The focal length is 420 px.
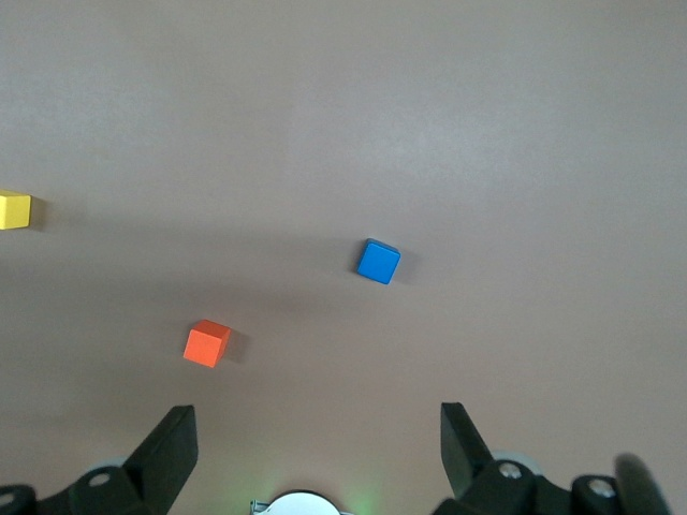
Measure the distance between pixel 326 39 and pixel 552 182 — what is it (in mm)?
392

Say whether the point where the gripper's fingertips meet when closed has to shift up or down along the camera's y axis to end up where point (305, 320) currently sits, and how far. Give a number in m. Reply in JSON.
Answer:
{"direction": "down", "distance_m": 0.038}

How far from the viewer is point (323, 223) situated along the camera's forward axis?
639 millimetres

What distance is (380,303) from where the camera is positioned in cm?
65.9

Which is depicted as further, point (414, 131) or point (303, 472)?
point (303, 472)

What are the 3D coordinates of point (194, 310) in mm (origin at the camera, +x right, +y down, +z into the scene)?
(-245, 83, 670)

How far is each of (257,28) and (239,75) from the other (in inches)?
2.74

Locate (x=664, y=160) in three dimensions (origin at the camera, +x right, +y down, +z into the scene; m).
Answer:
(0.470, -0.146, 0.607)

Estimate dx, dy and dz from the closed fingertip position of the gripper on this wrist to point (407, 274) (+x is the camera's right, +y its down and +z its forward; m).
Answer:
(0.106, -0.037, 0.486)

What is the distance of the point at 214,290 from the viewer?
663 mm

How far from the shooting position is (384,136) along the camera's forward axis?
0.613 meters

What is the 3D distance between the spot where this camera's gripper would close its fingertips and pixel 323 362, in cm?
52.9

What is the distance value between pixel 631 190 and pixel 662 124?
0.099 metres

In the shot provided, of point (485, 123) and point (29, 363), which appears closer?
point (485, 123)

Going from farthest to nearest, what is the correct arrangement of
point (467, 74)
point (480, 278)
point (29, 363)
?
point (29, 363) → point (480, 278) → point (467, 74)

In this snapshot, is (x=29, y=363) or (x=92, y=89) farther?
(x=29, y=363)

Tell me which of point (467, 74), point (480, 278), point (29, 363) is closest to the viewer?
point (467, 74)

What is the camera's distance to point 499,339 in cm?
66.5

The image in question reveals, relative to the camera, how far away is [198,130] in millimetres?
618

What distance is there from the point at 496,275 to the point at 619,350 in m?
0.240

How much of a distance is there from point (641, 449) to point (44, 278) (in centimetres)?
102.8

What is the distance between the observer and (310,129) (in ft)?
2.013

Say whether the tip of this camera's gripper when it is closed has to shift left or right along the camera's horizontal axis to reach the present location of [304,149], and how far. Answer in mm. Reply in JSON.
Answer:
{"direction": "left", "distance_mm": 52}

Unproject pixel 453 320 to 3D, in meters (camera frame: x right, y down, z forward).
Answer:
(0.171, 0.097, 0.661)

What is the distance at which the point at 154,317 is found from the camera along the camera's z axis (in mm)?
674

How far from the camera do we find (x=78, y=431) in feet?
2.353

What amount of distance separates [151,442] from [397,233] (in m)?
0.543
